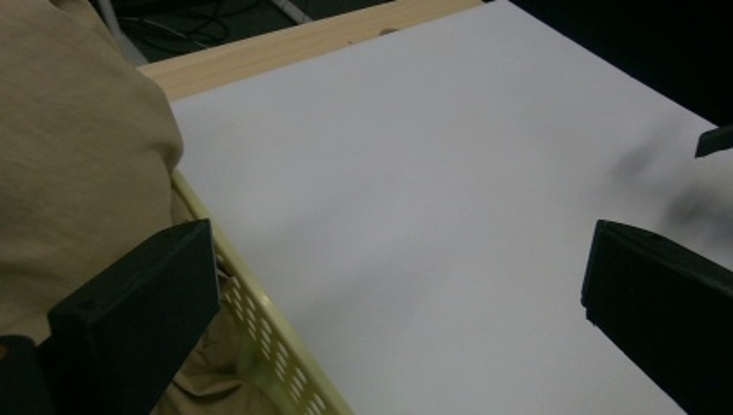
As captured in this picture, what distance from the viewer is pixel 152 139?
0.145 m

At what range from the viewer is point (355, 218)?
0.335 meters

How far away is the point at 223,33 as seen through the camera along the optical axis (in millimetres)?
1572

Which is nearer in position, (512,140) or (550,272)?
(550,272)

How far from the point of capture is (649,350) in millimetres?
73

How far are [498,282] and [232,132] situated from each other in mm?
286

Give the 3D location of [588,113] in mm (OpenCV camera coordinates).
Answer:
(296, -126, 498)

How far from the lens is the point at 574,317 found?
0.317 meters

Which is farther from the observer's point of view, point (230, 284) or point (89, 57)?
point (230, 284)

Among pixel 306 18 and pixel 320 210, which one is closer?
pixel 320 210

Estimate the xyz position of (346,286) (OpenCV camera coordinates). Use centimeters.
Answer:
(-1.6, 6.2, 29.6)

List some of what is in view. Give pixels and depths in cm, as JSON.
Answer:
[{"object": "tan cloth", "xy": [76, 156], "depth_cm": 12.1}]

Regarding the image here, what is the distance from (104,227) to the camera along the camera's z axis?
13.2 centimetres

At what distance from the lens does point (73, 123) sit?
4.68 inches

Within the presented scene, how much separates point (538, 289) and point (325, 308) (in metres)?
0.186

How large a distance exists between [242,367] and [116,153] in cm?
16.3

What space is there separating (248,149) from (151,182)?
0.219 metres

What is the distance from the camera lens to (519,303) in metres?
0.315
